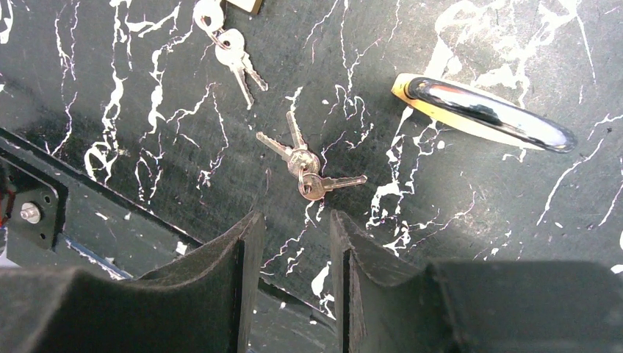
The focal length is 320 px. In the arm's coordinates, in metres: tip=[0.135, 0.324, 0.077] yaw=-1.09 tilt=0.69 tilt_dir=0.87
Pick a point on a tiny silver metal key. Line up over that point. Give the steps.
Tiny silver metal key: pixel (232, 56)
Going straight down, the gripper lands at: (326, 185)
Gap right in the picture ≈ -0.060 m
Gap up in the picture ≈ 0.080 m
Picture right, in the arm's axes = (cos(yaw), sin(yaw)) = (cos(-1.09), sin(-1.09)) = (0.462, -0.887)
Picture up, in the arm's axes = (-sin(yaw), cos(yaw)) = (0.887, 0.462)
Move = gap right * picture right + gap up * picture up = -0.060 * (0.462, -0.887) + 0.080 * (0.887, 0.462) = (0.043, 0.090) m
Goal = tip + move = (0.135, 0.324) + (0.043, 0.090) = (0.178, 0.414) m
Distance to move = sqrt(0.043^2 + 0.090^2) = 0.100 m
Lined up to begin with (within 0.02 m)? 0.100 >= 0.02, so no
